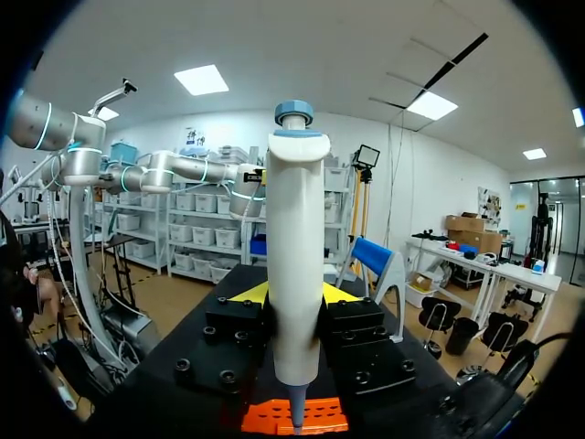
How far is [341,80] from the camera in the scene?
1.82m

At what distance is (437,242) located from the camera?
1.90m

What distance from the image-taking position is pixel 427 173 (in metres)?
2.75

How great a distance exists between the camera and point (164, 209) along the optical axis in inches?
93.48

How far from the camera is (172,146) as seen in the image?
2.69m

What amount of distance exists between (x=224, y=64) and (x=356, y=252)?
2256 millimetres

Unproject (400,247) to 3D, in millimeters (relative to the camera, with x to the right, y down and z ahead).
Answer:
(1685, 541, 2762)

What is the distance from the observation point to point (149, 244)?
2.47 meters

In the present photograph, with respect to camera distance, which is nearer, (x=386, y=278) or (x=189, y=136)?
(x=386, y=278)

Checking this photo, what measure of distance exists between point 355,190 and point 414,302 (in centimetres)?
162.2

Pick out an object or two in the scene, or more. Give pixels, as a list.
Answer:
- white pipette [294, 229]

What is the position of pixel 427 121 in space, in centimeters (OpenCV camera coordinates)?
(207.8, -147.3, 228.2)

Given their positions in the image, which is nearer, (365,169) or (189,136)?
(365,169)

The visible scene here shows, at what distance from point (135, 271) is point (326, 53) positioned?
3712mm

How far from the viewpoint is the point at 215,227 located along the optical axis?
2.60 meters

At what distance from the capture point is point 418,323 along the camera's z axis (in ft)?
4.96

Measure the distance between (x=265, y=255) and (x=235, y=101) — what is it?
2249 mm

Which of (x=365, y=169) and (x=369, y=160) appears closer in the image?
(x=369, y=160)
